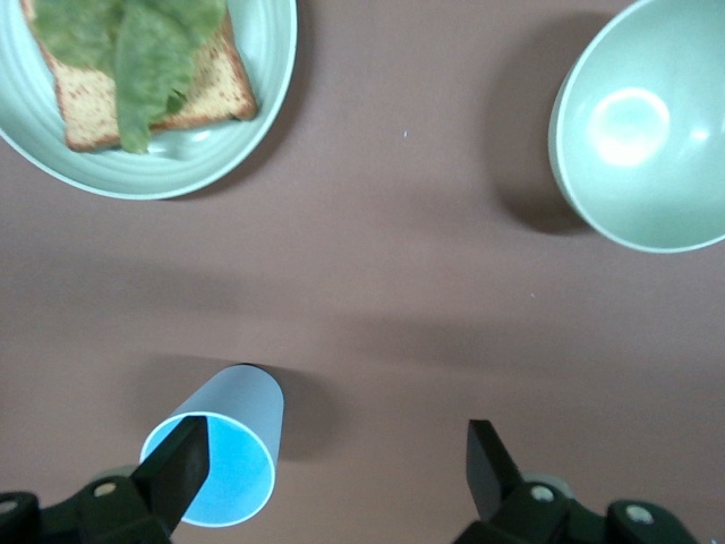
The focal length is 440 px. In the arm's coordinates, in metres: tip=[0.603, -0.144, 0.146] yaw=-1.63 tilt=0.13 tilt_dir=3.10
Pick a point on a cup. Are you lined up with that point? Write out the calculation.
Cup: at (240, 401)
Spot straight below the gripper: (351, 318)
Offset right in the image ≈ -0.066 m
Offset up in the image ≈ -0.034 m
Image right, in the arm's axes = (cos(yaw), sin(yaw)) = (cos(-1.63), sin(-1.63)) = (-0.059, -0.998)
Image up, in the arm's axes = (-sin(yaw), cos(yaw)) = (0.998, -0.059)
Move = offset right × image right + offset up × image up = -0.066 × (-0.059, -0.998) + (-0.034) × (0.998, -0.059) = (-0.030, 0.068) m
New position = tip + move = (0.603, -0.144) + (-0.030, 0.068) = (0.573, -0.076) m
Distance to move = √((-0.030)² + 0.068²) = 0.074 m
Lined up (within 0.02 m)? 0.074 ≥ 0.02, so no
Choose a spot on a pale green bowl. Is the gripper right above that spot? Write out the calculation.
Pale green bowl: at (638, 125)
Spot straight below the gripper: (351, 318)
Offset right in the image ≈ 0.182 m
Offset up in the image ≈ 0.127 m
Image right, in the arm's axes = (cos(yaw), sin(yaw)) = (cos(-1.63), sin(-1.63)) = (-0.059, -0.998)
Image up, in the arm's axes = (-sin(yaw), cos(yaw)) = (0.998, -0.059)
Move = offset right × image right + offset up × image up = 0.182 × (-0.059, -0.998) + 0.127 × (0.998, -0.059) = (0.116, -0.189) m
New position = tip + move = (0.603, -0.144) + (0.116, -0.189) = (0.719, -0.333) m
Distance to move = √(0.116² + (-0.189)²) = 0.222 m
Lined up (within 0.02 m)? 0.222 ≥ 0.02, so no
